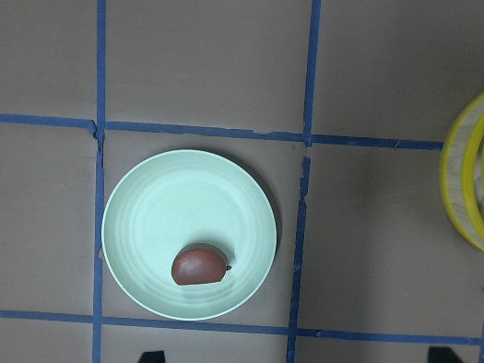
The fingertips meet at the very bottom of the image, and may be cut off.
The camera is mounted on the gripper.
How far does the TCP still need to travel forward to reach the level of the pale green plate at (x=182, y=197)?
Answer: Approximately 0.352 m.
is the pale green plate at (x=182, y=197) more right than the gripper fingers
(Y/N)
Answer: N
